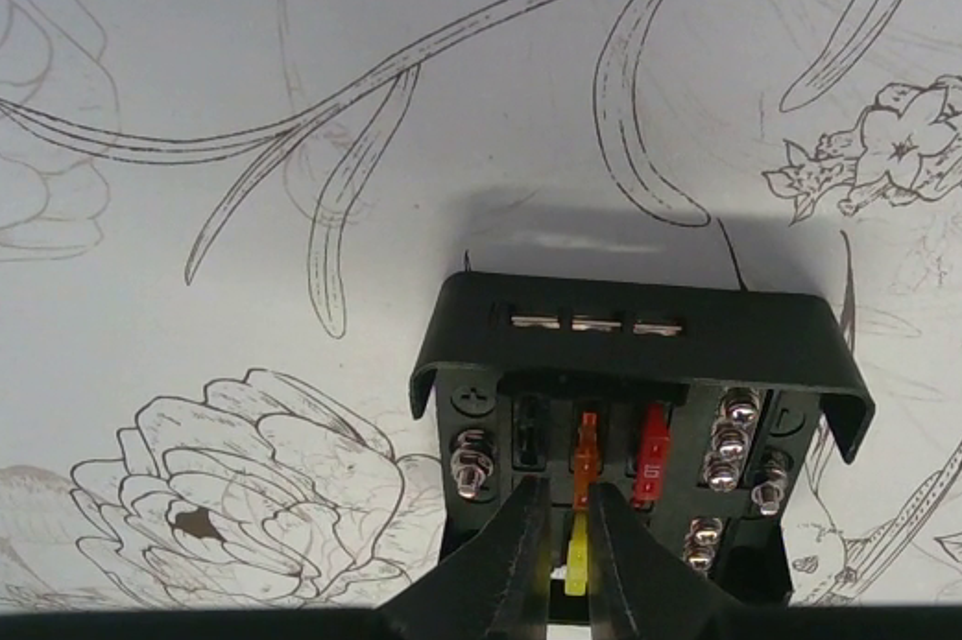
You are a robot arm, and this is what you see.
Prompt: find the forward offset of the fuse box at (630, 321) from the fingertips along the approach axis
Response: 2.4 cm

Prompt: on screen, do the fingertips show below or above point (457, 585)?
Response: Above

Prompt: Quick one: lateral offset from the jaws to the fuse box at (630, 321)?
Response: Right: 1.7 cm

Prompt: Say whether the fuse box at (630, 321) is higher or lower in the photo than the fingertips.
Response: Higher

